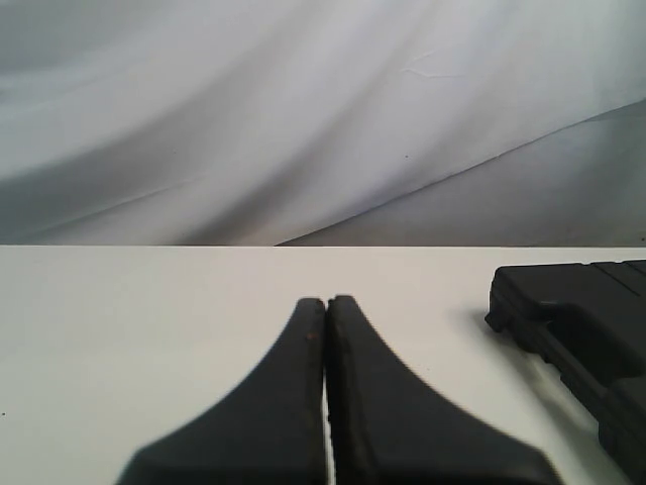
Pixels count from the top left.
Prompt: Using depth, how far is the surface at [479, 224] from the surface at [556, 32]?
Response: roughly 36.9 centimetres

Prompt: please estimate depth for the surface at [409, 352]
Response: roughly 48.8 centimetres

Prompt: Estimate how far from the lens the surface at [520, 341] is.
Response: roughly 48.6 centimetres

